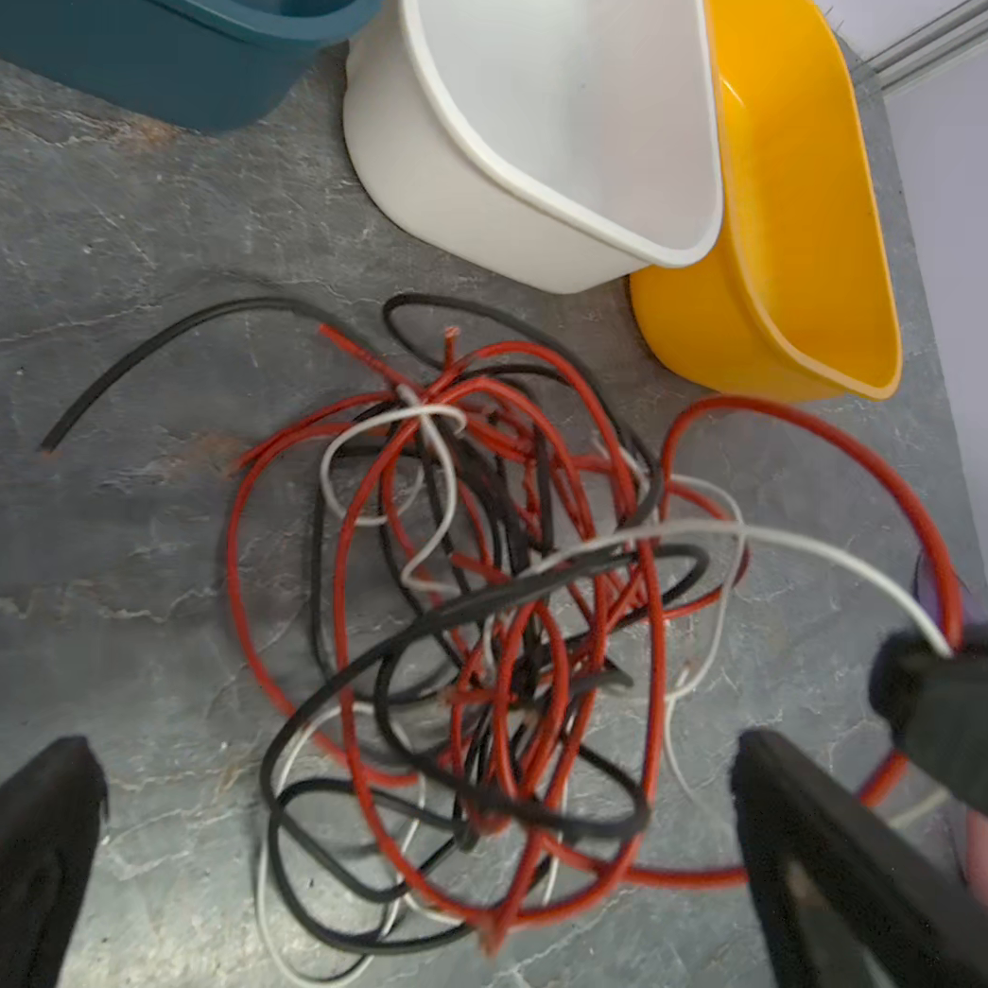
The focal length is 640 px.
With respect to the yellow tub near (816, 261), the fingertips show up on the left side of the frame.
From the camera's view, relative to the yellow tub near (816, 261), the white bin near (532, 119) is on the left.
